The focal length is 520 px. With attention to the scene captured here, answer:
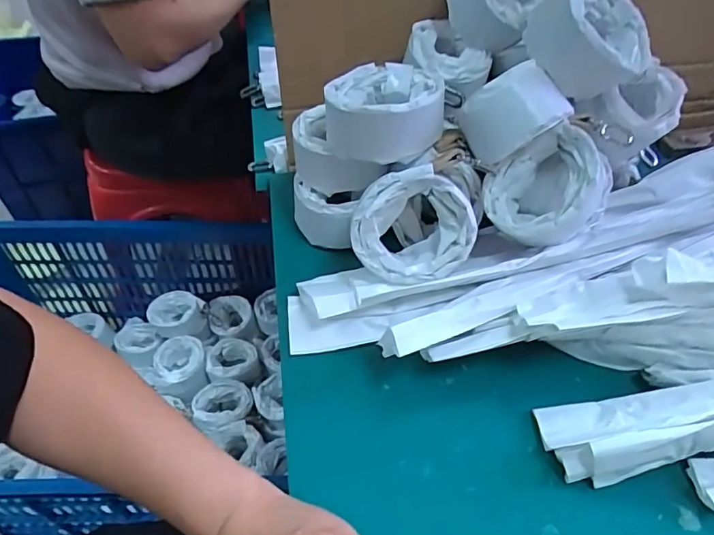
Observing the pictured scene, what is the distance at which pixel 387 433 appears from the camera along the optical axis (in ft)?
1.321

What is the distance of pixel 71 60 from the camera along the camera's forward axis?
800mm

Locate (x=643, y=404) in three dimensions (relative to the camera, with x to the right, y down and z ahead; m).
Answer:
(0.213, 0.102, 0.389)

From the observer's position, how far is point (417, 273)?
1.425ft

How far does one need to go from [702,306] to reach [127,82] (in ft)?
2.617

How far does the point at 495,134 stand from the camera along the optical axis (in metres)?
0.427

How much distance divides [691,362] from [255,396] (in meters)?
0.745

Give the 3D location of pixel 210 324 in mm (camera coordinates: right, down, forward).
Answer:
(-301, 117, 1070)

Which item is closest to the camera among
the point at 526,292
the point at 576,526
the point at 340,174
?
the point at 576,526

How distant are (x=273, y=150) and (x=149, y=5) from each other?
0.234 metres

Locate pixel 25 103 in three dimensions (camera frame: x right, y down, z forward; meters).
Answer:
(-1.019, -0.506, 1.605)

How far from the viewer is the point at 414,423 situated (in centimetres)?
40.7

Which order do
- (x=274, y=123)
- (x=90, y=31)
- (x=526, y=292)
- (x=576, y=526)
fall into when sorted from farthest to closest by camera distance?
1. (x=90, y=31)
2. (x=274, y=123)
3. (x=526, y=292)
4. (x=576, y=526)

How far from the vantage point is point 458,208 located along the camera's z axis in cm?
42.6

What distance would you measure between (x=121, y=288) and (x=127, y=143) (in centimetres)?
38.0

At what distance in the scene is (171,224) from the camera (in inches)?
37.79

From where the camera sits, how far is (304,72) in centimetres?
51.5

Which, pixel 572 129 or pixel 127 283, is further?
pixel 127 283

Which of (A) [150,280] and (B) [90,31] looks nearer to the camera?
(B) [90,31]

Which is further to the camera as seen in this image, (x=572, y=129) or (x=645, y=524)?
(x=572, y=129)

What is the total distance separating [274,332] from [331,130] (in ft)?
2.254

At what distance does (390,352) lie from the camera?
1.293ft

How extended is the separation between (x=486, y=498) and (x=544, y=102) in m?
0.305
